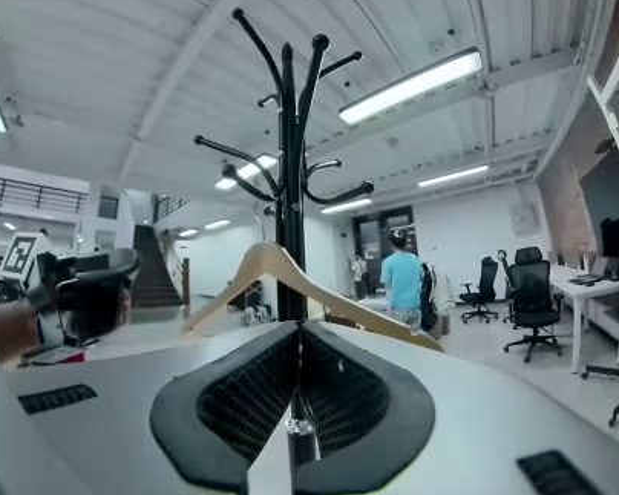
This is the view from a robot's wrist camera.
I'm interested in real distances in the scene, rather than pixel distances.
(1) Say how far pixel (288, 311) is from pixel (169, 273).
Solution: About 689 cm apart.
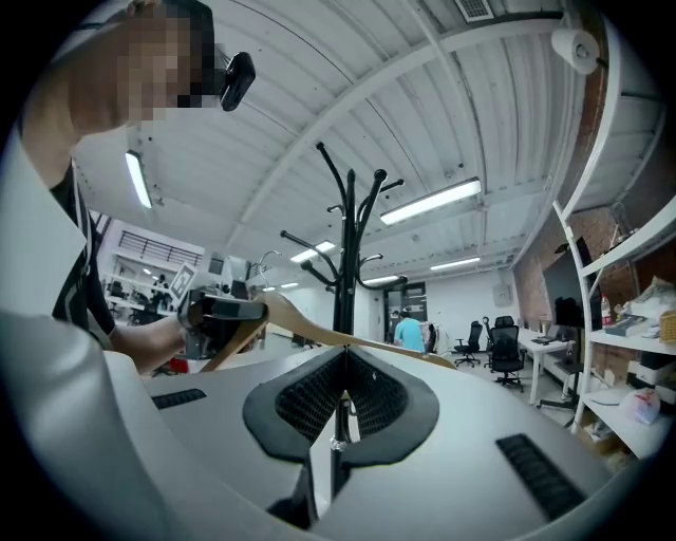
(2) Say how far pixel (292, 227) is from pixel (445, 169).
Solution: About 262 cm apart.
